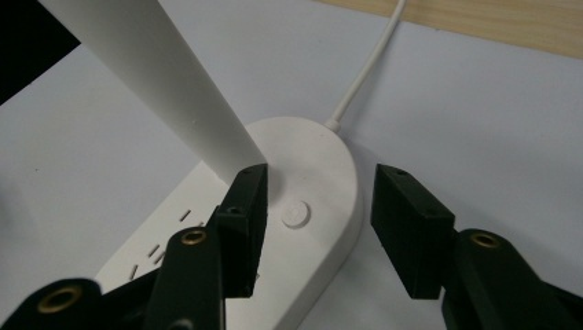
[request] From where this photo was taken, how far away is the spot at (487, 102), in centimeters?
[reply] The camera is 17.9 cm from the spot at (487, 102).
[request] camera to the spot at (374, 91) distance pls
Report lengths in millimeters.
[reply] Roughly 210 mm.
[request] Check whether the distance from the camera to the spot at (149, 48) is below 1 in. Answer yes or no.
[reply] no
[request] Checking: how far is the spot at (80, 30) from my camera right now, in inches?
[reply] The spot at (80, 30) sits about 2.8 in away.
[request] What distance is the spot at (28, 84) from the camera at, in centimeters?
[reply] 42.2 cm, roughly.
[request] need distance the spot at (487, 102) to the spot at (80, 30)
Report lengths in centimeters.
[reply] Roughly 20.0 cm in a straight line.
